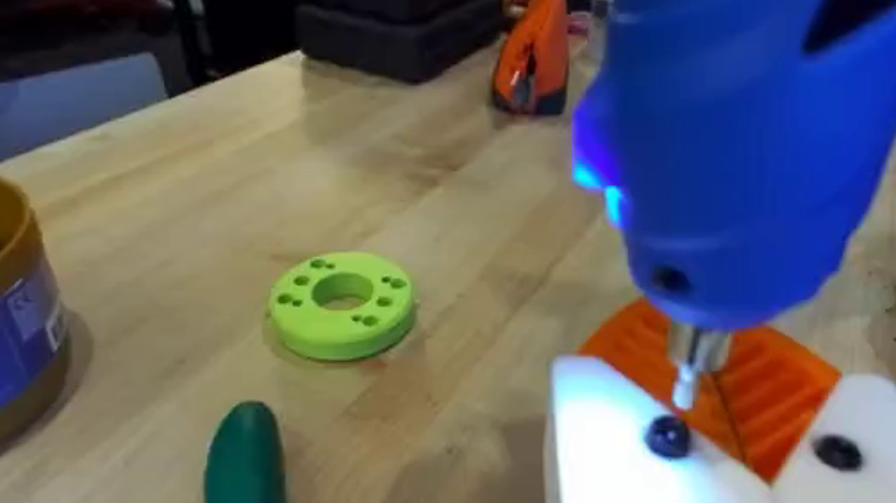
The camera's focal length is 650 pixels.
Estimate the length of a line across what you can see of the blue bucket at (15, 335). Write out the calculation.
Physical span ≈ 12.8 cm
Edge pixels: (15, 186), (15, 437)
Apparent span = 437 - 186 = 251 px
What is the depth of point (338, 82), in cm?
72.7
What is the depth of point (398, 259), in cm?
47.5
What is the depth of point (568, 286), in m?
0.466
